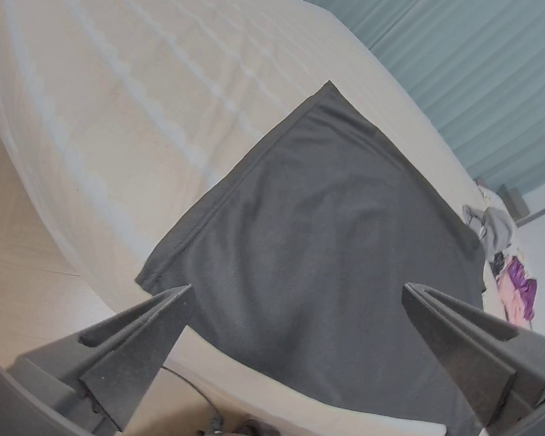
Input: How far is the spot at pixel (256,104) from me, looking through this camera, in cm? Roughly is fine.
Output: Approximately 24 cm.
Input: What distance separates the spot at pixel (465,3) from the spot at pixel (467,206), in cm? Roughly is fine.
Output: 137 cm or so.
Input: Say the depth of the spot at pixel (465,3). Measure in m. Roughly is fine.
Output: The depth is 0.68 m.
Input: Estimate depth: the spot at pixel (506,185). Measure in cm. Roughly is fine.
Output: About 124 cm.
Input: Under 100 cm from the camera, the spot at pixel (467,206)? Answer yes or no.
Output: yes
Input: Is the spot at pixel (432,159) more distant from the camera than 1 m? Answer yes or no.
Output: no
